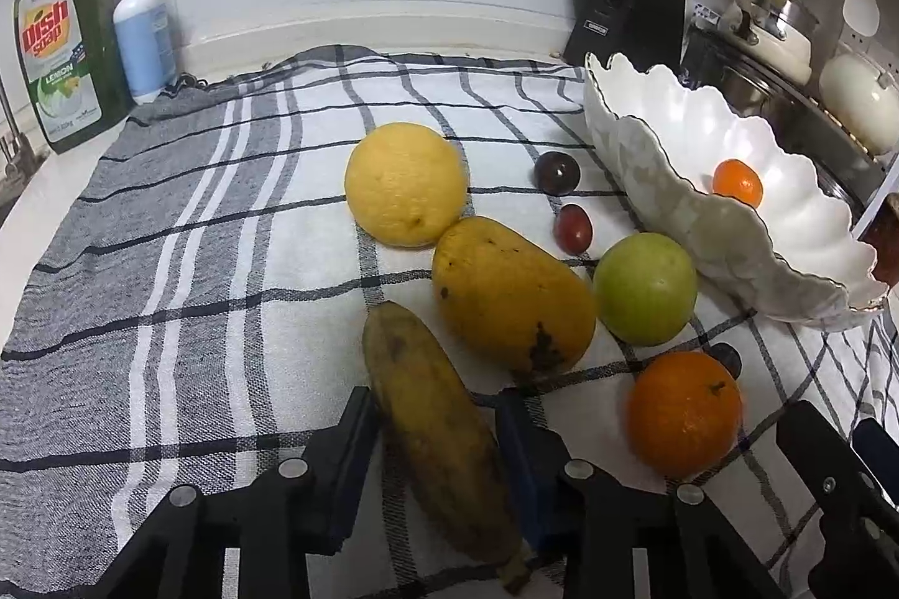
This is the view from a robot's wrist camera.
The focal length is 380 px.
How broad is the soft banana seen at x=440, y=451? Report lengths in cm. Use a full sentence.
Side to side, the width of the soft banana seen at x=440, y=451 is about 2.6 centimeters.
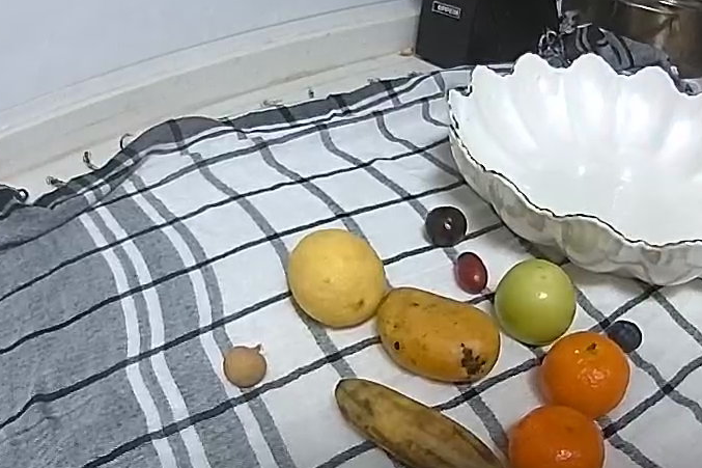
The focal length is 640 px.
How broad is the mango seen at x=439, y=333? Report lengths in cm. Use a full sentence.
Side to side, the width of the mango seen at x=439, y=333 is about 4.5 centimeters.
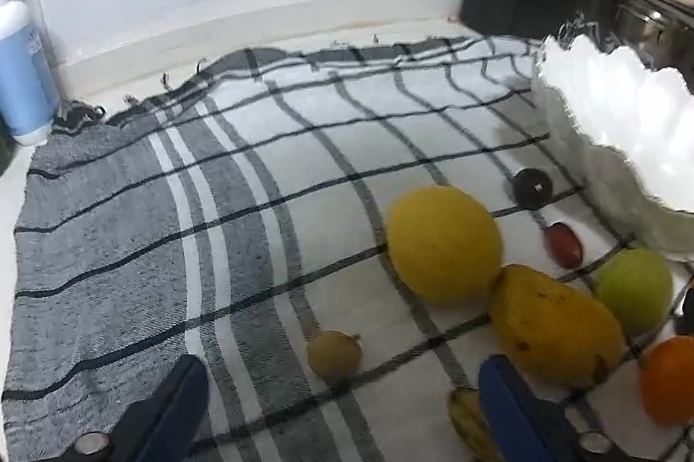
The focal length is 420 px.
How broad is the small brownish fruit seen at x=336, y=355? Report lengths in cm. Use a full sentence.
Side to side, the width of the small brownish fruit seen at x=336, y=355 is about 2.4 centimeters.
